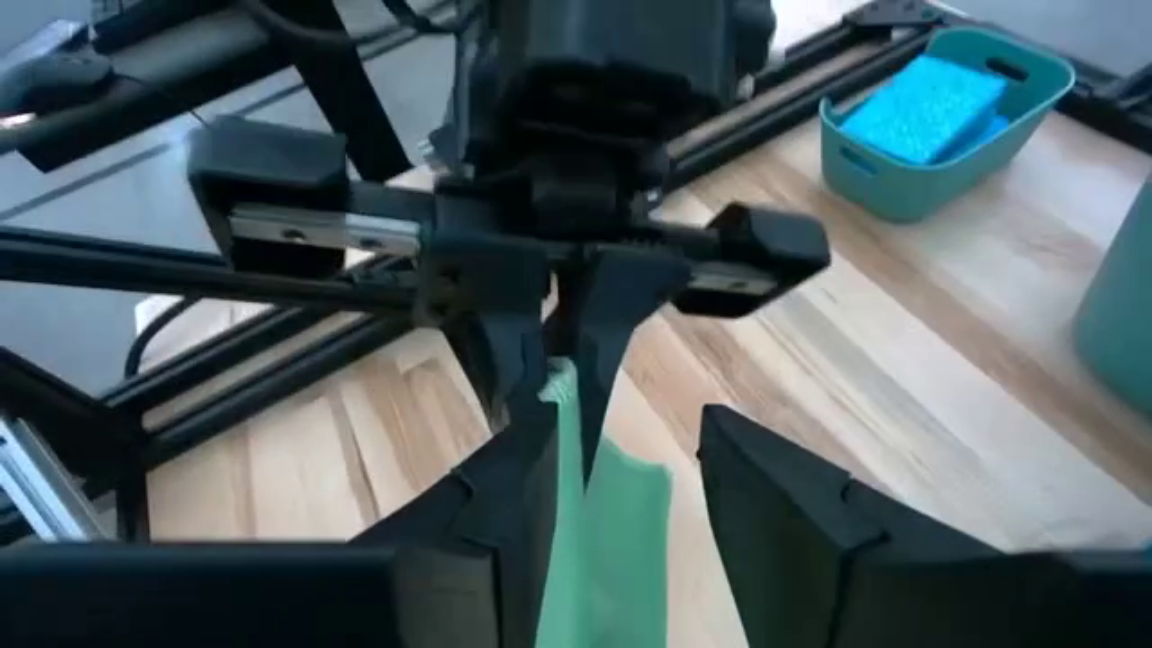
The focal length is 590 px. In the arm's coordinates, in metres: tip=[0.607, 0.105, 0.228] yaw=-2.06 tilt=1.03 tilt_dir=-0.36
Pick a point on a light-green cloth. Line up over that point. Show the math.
Light-green cloth: at (605, 587)
Where the gripper would land: (691, 643)
Gap right in the image ≈ -0.019 m
Gap up in the image ≈ -0.010 m, after correcting for the viewing angle (in raw pixels, the point is above the landing spot)
Image right, in the arm's axes = (cos(yaw), sin(yaw)) = (cos(-2.06), sin(-2.06)) = (-0.470, -0.883)
Image up, in the arm's axes = (-sin(yaw), cos(yaw)) = (0.883, -0.470)
Move = gap right × image right + gap up × image up = -0.019 × (-0.470, -0.883) + (-0.010) × (0.883, -0.470) = (0.000, 0.021) m
Goal = tip + move = (0.607, 0.105) + (0.000, 0.021) = (0.607, 0.126) m
Length of the move = √(0.000² + 0.021²) = 0.021 m
Lined up already (within 0.02 m)? 0.021 ≥ 0.02, so no
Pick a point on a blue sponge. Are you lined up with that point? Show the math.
Blue sponge: at (929, 110)
Where the gripper would land: (691, 643)
Gap right in the image ≈ 0.202 m
Gap up in the image ≈ 0.314 m
Image right, in the arm's axes = (cos(yaw), sin(yaw)) = (cos(-2.06), sin(-2.06)) = (-0.470, -0.883)
Image up, in the arm's axes = (-sin(yaw), cos(yaw)) = (0.883, -0.470)
Move = gap right × image right + gap up × image up = 0.202 × (-0.470, -0.883) + 0.314 × (0.883, -0.470) = (0.182, -0.326) m
Goal = tip + move = (0.607, 0.105) + (0.182, -0.326) = (0.789, -0.221) m
Length of the move = √(0.182² + (-0.326)²) = 0.373 m
Lined up (within 0.02 m)? 0.373 ≥ 0.02, so no
